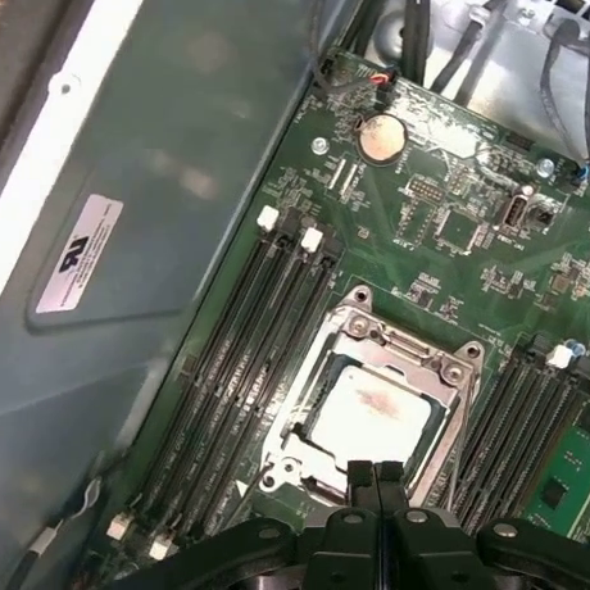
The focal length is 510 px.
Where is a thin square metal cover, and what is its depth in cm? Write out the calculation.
Location: (371, 420)
Opposite edges: (323, 403), (414, 448)
Apparent size = sqrt((414 - 323)**2 + (448 - 403)**2) = 102 px
Physical size ~ 4.4 cm
Depth = focal length * physical size / apparent size = 510 * 4.4 / 102 = 22.0 cm
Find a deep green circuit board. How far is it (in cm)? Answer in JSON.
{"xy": [457, 276], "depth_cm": 22.7}
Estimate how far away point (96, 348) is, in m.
0.15
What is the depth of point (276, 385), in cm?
22.8
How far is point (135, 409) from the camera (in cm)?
22.6
